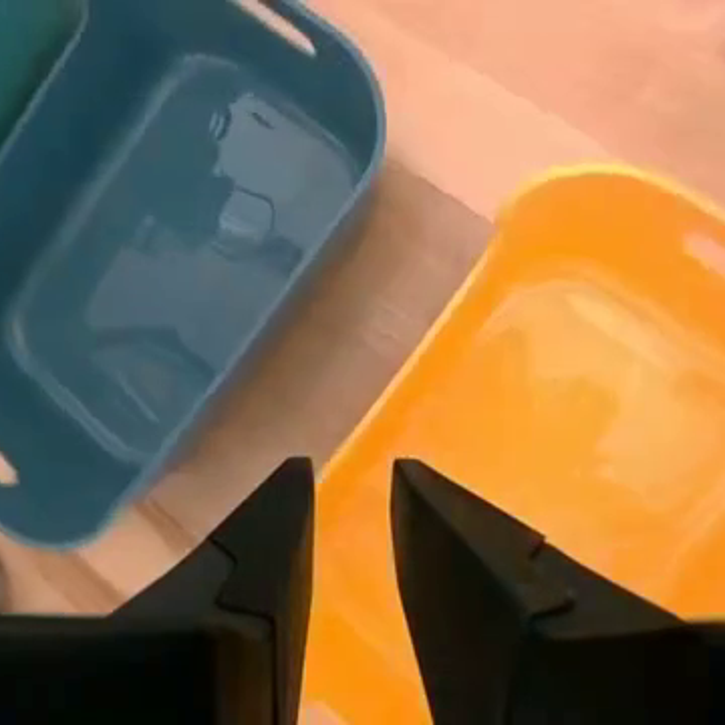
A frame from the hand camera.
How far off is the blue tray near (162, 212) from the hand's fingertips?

That's about 22.3cm.

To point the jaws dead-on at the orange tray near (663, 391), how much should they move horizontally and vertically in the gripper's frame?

Move the gripper 13.0cm right and 4.0cm down.

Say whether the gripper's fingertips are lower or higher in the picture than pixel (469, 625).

In the picture, the gripper's fingertips appear higher than pixel (469, 625).

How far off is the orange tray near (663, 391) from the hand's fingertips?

That's about 18.9cm.

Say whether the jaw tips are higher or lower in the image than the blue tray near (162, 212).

The jaw tips are lower in the image.

